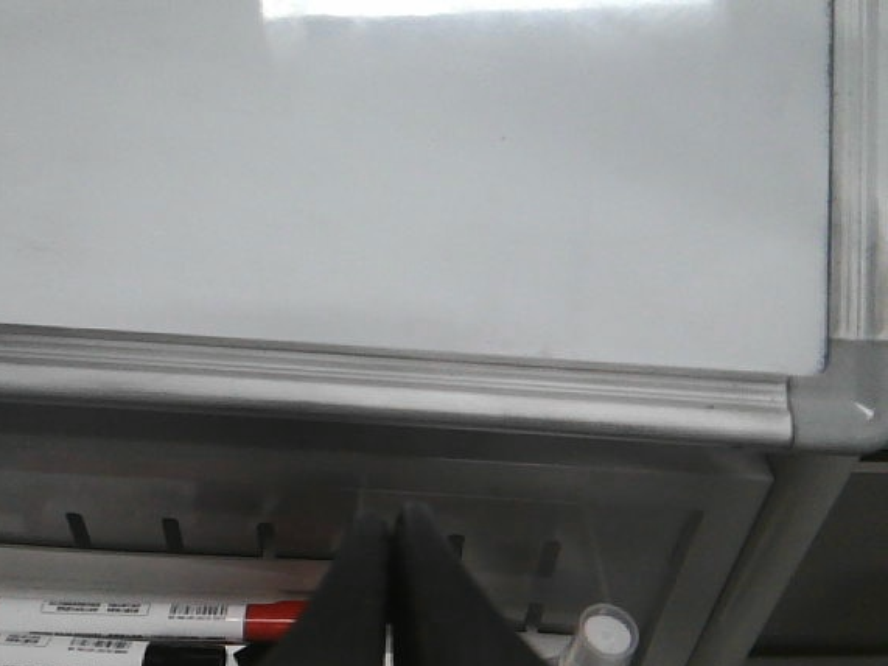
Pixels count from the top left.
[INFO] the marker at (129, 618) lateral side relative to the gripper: left
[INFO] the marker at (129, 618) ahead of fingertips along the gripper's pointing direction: 15 cm
